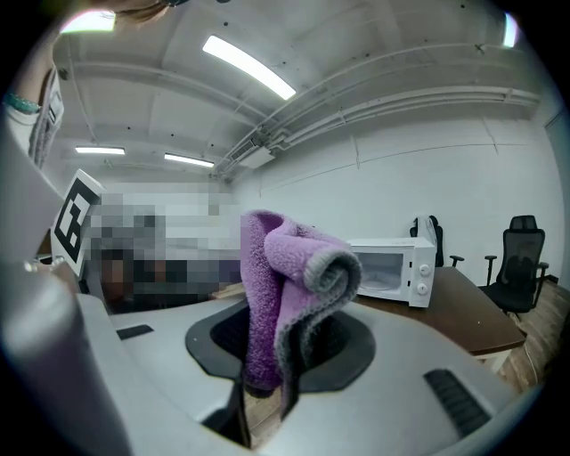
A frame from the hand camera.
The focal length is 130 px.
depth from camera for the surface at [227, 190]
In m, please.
4.829 meters
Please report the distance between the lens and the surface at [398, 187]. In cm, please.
165.0 centimeters
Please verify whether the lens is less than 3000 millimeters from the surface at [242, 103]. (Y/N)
Y
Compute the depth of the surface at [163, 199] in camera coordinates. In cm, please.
310.7 centimeters
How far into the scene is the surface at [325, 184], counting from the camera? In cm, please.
247.9 centimeters
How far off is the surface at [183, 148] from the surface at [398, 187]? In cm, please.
487.6 centimeters
